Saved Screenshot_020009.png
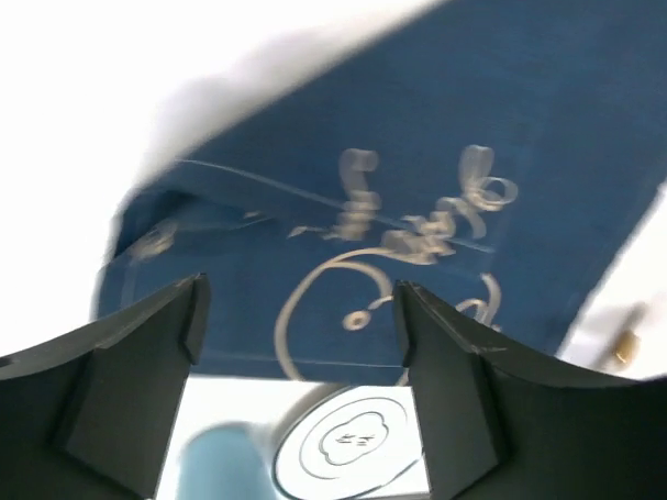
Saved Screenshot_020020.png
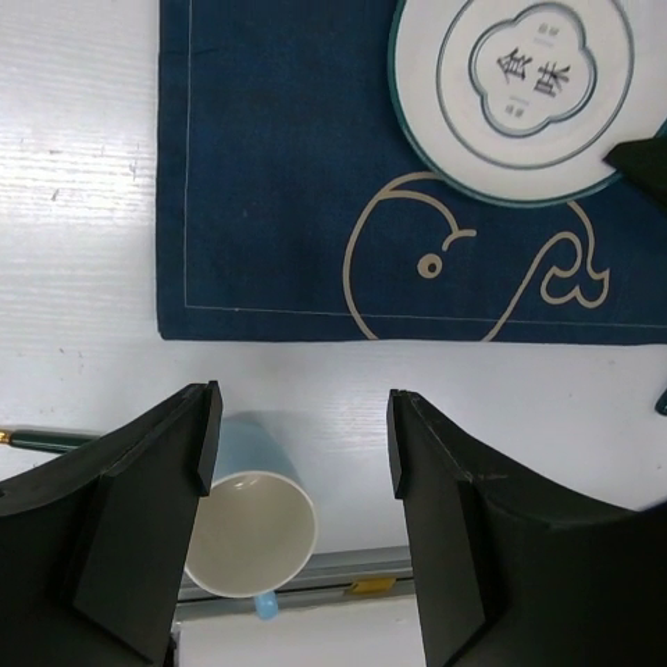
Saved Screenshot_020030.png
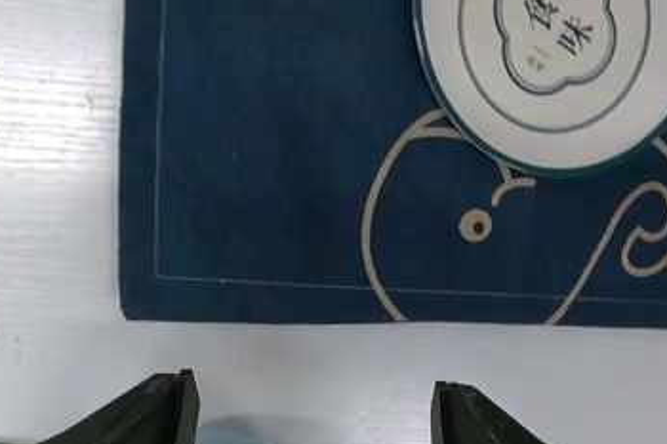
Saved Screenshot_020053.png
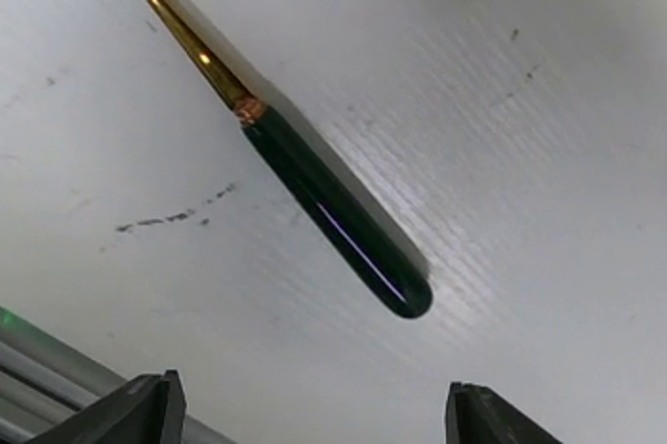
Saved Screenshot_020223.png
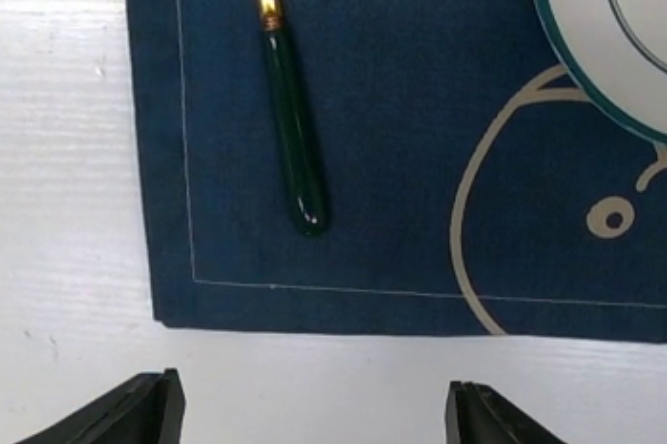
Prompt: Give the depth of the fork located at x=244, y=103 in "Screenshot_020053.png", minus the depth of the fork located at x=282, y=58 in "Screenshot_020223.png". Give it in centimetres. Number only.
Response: -9.7

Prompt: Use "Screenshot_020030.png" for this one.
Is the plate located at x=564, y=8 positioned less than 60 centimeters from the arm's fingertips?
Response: Yep

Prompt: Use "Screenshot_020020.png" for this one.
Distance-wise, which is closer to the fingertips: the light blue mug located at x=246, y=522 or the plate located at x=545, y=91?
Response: light blue mug

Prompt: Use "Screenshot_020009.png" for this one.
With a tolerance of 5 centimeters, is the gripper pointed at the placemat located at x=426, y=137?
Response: Nope

